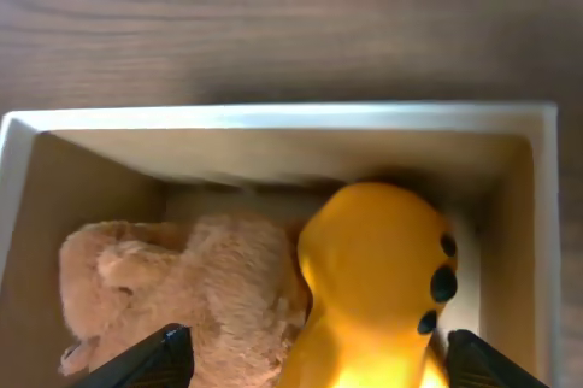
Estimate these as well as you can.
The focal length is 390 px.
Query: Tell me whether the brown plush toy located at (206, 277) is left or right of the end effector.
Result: Left.
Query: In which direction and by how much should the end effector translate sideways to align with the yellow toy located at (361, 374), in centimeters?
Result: 1.4 cm to the right.
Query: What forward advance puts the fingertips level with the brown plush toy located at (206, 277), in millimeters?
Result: Around 43 mm.
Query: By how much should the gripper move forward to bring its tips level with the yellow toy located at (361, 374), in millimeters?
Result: Around 20 mm.
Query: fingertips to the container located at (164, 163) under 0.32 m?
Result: Yes.
